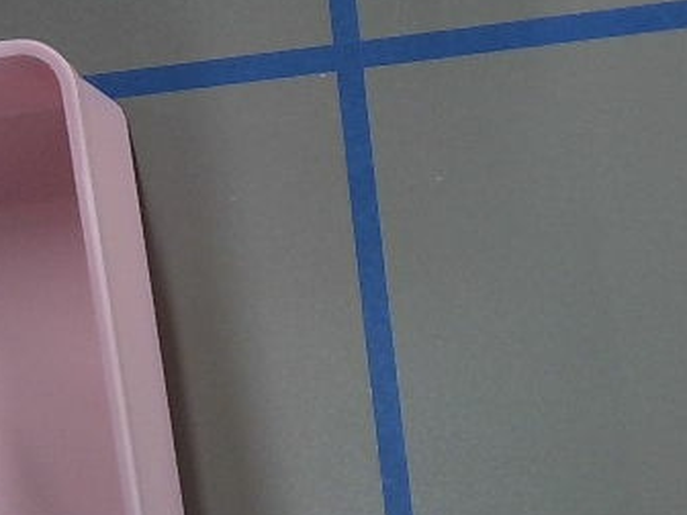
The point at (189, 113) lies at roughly 35.2 centimetres from the camera.
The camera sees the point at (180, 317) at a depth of 36.1 centimetres.
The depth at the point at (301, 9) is 34.8 centimetres.
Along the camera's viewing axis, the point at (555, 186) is 35.8 centimetres out.
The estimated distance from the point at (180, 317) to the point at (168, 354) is 1.5 centimetres.
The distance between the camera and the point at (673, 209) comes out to 35.9 centimetres.
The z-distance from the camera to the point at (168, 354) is 36.3 centimetres.
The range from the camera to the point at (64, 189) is 35.3 centimetres.
